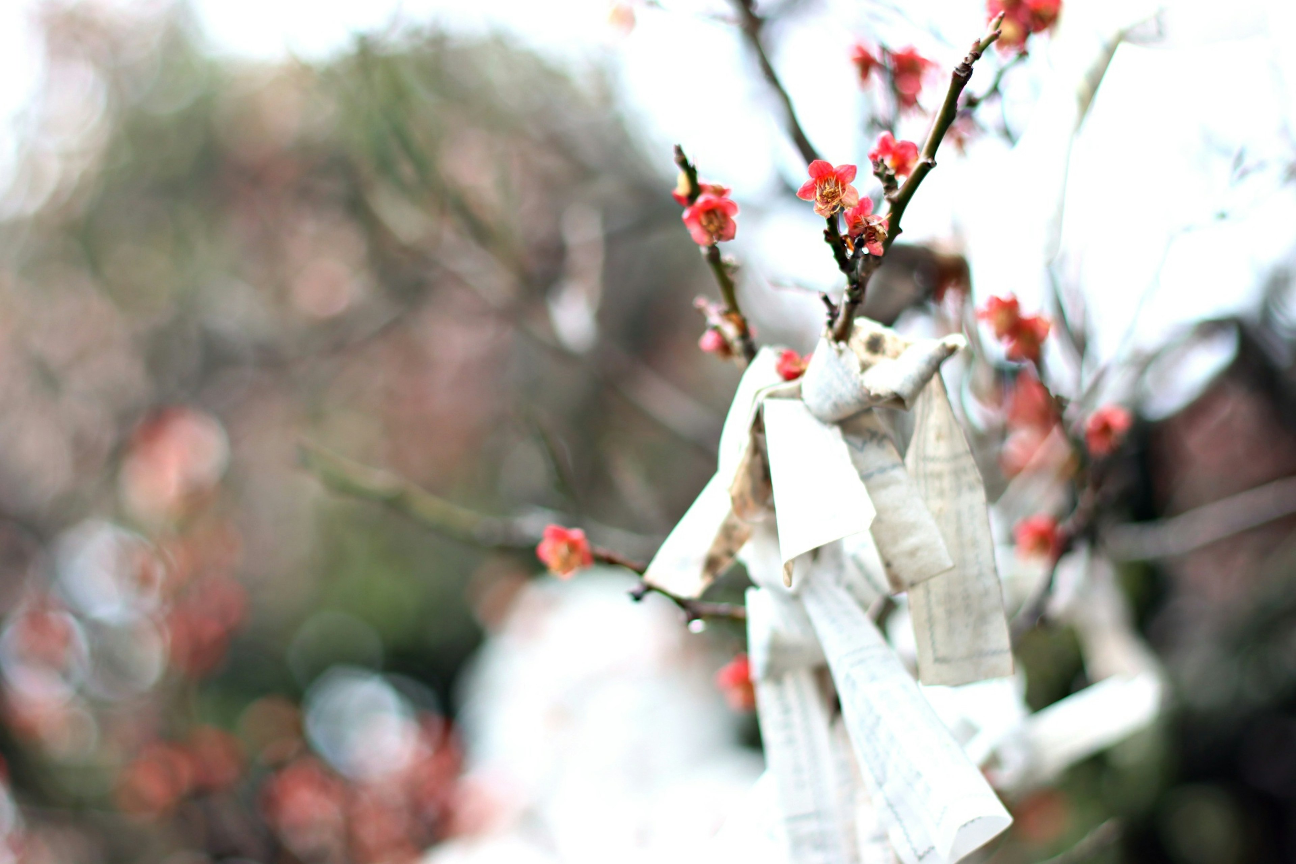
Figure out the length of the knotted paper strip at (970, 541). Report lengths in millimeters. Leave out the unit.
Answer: 81
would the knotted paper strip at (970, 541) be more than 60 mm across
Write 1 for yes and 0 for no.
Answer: 0
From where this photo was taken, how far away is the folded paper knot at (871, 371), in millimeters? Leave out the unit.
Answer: 277
